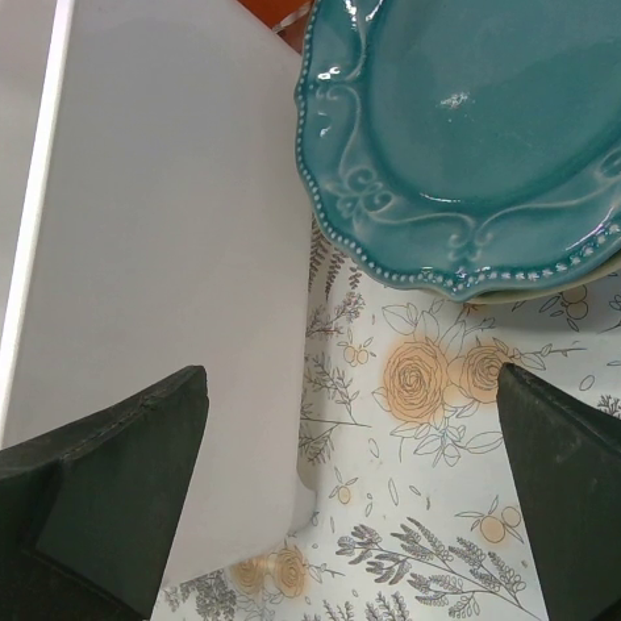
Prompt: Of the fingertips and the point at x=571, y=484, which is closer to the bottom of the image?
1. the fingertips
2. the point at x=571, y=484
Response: 2. the point at x=571, y=484

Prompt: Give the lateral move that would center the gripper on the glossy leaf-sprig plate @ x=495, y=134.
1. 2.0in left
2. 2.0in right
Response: 2. 2.0in right

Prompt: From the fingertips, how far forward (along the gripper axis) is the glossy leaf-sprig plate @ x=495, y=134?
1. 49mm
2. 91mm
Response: 2. 91mm

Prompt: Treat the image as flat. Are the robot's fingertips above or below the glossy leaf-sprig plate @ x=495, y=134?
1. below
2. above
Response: 1. below

